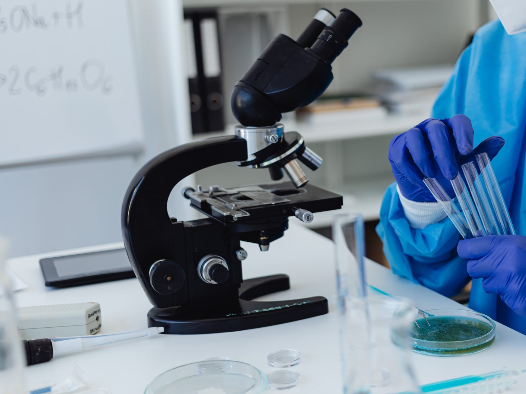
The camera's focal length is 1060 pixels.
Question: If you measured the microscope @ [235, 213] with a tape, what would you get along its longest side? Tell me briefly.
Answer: That's around 382mm.

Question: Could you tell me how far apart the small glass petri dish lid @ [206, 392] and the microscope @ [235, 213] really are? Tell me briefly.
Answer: 221mm

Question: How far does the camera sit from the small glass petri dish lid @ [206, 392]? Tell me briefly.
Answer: Somewhere near 954mm.

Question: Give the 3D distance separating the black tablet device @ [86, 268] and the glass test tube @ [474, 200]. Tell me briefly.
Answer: ~498mm

